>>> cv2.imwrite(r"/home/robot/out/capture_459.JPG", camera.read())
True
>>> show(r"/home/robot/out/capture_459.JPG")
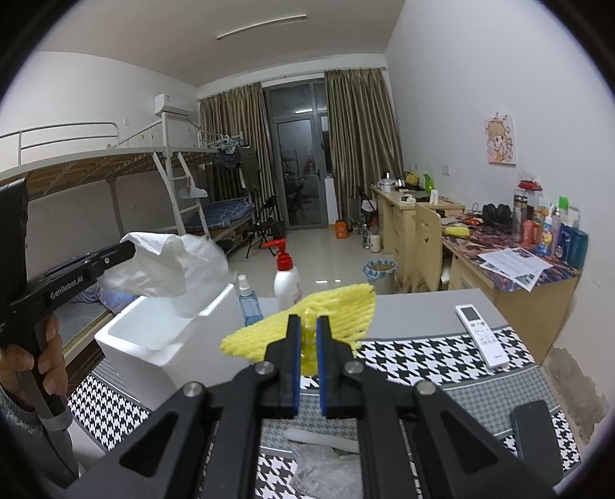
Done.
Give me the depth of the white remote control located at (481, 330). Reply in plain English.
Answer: Somewhere near 34.5 cm.
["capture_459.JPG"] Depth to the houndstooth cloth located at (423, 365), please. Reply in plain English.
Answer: About 33.4 cm.
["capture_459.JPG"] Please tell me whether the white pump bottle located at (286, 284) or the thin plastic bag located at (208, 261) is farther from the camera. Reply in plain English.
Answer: The white pump bottle sits farther back.
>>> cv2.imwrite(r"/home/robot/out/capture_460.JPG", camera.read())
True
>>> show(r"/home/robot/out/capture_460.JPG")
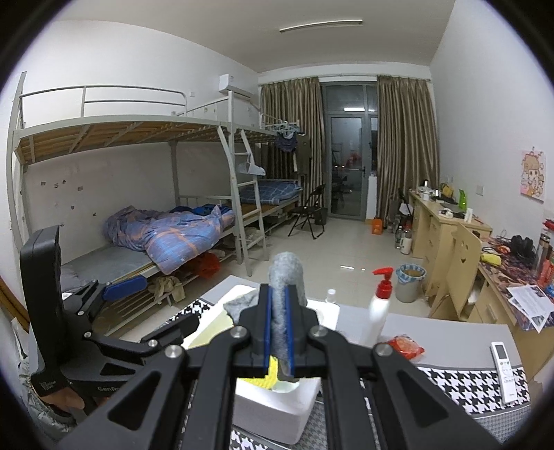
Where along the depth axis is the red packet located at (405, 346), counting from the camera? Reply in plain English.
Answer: 33.2 cm, roughly.
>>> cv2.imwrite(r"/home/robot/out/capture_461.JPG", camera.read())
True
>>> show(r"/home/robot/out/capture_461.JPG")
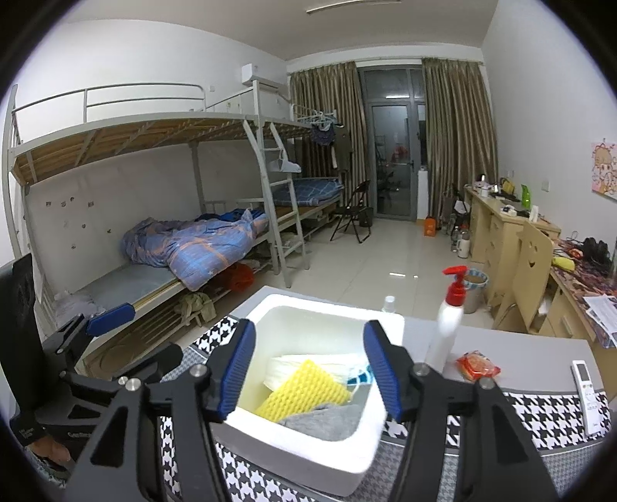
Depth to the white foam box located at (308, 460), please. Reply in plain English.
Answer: Close to 11.5 cm.
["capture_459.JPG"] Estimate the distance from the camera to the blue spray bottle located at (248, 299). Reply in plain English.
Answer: 45.8 cm or so.
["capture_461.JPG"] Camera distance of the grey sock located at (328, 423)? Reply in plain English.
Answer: Approximately 20.6 cm.
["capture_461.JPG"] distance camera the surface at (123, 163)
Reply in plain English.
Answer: The surface at (123, 163) sits about 151.2 cm away.
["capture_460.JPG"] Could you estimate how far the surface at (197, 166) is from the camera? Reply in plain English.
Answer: 271.1 cm or so.
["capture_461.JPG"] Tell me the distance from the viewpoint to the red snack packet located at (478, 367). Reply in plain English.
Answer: It's 28.9 cm away.
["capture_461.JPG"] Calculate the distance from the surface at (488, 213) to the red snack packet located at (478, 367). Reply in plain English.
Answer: approx 224.0 cm
